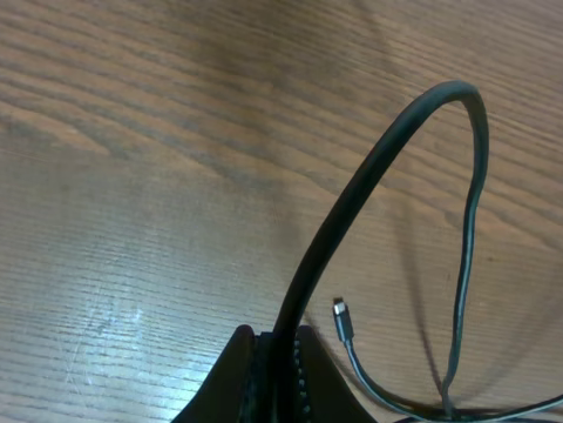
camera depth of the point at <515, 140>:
300 mm
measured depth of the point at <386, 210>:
280 mm
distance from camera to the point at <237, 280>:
259 mm
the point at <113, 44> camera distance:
234 mm
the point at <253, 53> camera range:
253 mm
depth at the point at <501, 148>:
298 mm
